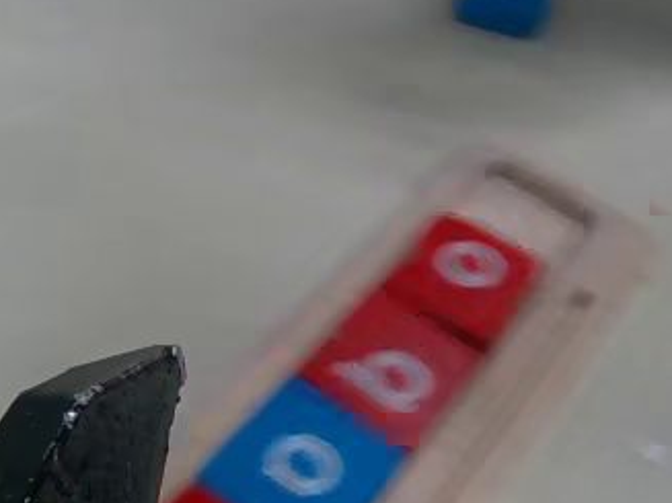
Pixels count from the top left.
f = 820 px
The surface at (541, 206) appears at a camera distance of 22.6 centimeters.
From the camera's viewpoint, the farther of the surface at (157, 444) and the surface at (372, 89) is the surface at (372, 89).
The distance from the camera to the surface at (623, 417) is 18.9 centimeters.
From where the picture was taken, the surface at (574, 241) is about 22.0 centimeters away.
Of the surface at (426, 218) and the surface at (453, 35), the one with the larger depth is the surface at (453, 35).
